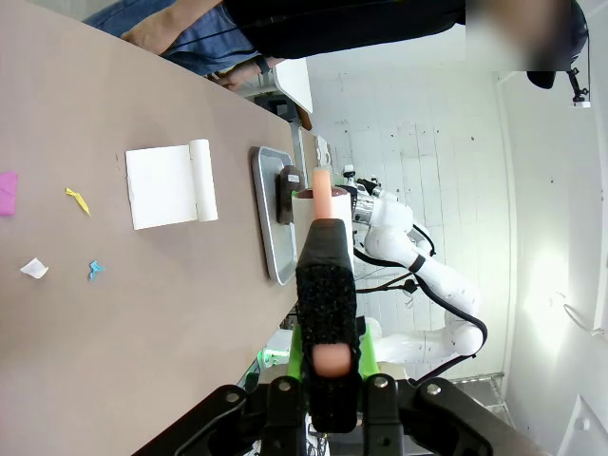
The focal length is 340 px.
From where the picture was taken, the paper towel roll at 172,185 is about 16.7 in away.
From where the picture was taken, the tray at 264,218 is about 32.5 in away.
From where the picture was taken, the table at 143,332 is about 15.7 in away.
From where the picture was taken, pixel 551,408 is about 82.6 in away.
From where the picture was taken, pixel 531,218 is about 107.0 in away.
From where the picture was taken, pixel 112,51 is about 14.1 in away.
